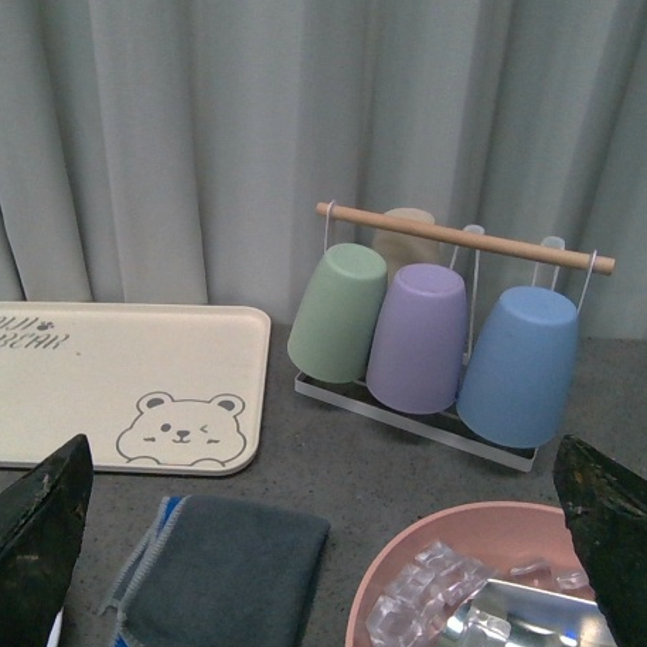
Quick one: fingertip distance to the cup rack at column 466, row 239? 43.7 cm
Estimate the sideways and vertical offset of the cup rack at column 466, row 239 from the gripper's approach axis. right 16.6 cm, down 11.4 cm
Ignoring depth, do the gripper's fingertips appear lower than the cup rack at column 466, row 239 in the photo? yes
